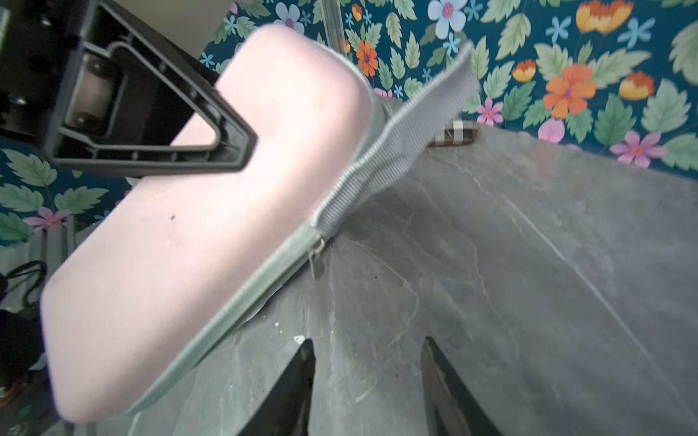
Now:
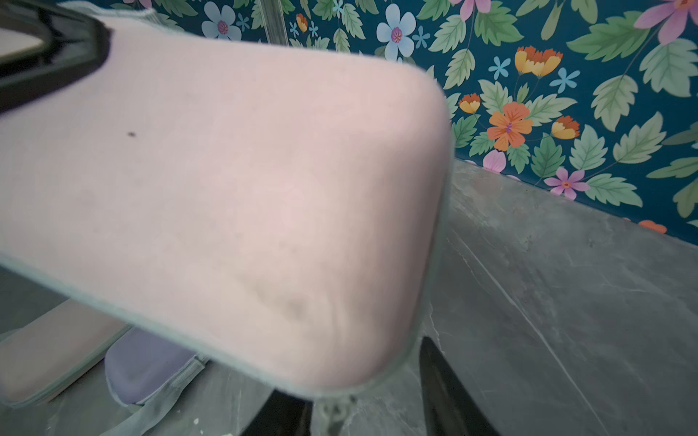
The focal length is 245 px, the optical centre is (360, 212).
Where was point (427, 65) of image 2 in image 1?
[478, 37]
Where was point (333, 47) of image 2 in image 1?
[385, 31]
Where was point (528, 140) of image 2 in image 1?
[591, 104]
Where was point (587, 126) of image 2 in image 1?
[664, 81]
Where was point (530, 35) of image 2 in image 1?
out of view
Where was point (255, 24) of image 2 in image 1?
[315, 19]
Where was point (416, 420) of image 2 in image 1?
[458, 344]
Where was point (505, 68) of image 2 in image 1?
[565, 28]
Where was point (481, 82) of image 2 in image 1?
[537, 47]
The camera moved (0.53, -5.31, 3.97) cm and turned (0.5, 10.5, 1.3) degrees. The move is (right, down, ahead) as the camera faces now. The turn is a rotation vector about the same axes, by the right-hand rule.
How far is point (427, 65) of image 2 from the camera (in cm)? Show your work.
Same point in image 1: (478, 37)
Lens distortion: small, but non-square pixels can throw off triangulation
Depth ≈ 45.4 cm
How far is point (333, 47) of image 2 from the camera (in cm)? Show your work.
Same point in image 1: (385, 31)
Lens distortion: small, but non-square pixels can throw off triangulation
Depth ≈ 56.4 cm
